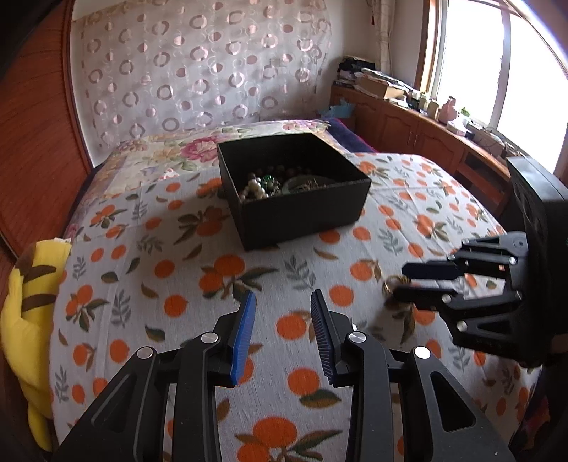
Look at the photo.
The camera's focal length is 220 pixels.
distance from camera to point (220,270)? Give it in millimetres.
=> ~184 mm
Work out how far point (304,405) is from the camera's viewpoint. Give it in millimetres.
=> ~114 mm
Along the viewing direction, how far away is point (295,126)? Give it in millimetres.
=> ~1206 mm
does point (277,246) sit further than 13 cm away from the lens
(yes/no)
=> yes
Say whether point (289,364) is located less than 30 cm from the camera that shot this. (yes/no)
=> yes
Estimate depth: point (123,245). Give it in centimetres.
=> ~19.6 cm
